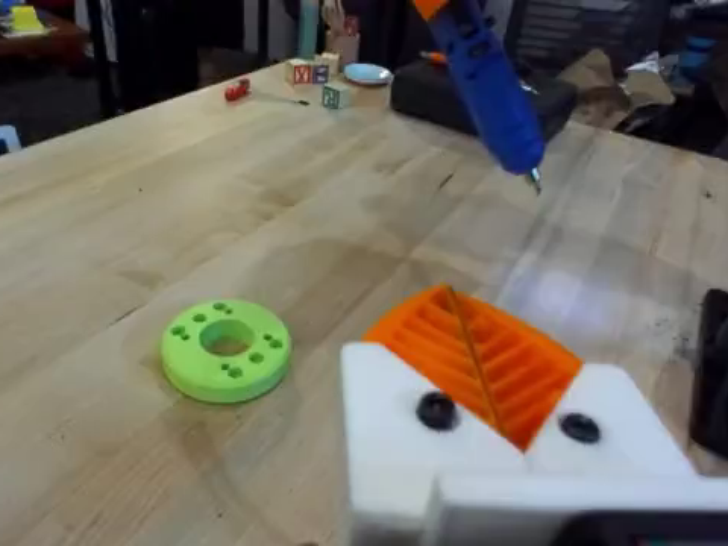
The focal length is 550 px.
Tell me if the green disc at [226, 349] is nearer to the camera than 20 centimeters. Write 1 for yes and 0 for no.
0
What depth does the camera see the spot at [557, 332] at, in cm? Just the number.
46.3
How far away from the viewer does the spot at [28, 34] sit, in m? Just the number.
1.317
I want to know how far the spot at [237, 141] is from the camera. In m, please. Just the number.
0.695
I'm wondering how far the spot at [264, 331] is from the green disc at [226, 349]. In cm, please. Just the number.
3.1
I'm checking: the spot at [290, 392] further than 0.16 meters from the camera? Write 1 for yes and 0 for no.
1
